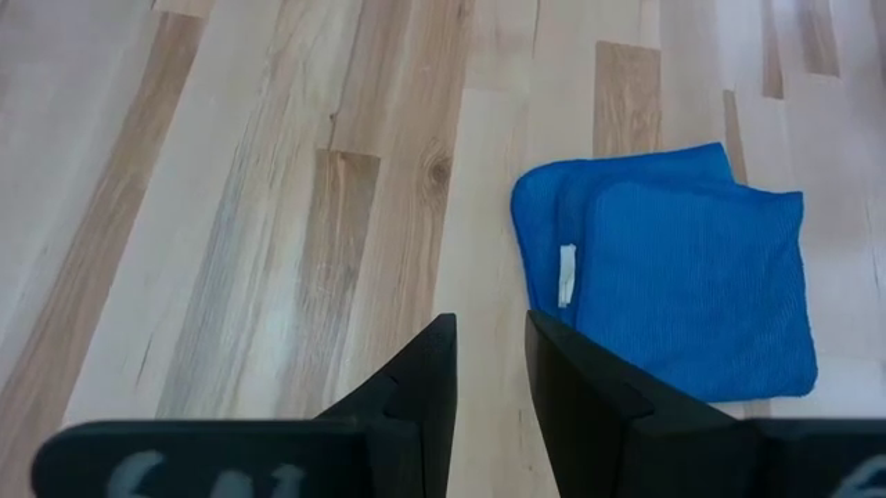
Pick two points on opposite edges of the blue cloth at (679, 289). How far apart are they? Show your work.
True span ≈ 13.2 cm
Edge pixels: (580, 289), (803, 289)
Apparent span = 803 − 580 = 223 px
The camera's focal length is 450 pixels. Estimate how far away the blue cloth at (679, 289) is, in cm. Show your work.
Distance from the camera = focal length × true span / apparent span = 450 × 13.2 / 223 = 26.6 cm
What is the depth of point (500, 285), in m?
0.258
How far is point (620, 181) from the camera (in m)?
0.270
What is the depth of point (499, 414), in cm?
23.8
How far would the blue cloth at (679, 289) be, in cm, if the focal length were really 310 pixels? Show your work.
Distance from the camera = focal length × true span / apparent span = 310 × 13.2 / 223 = 18.3 cm
